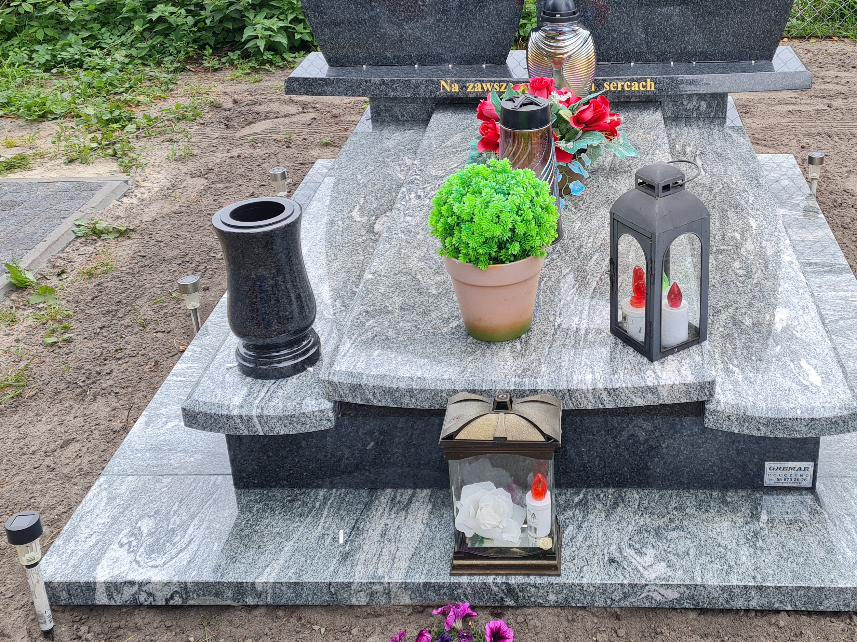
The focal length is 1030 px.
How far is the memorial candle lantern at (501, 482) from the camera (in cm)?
192.5
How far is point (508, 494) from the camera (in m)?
1.86
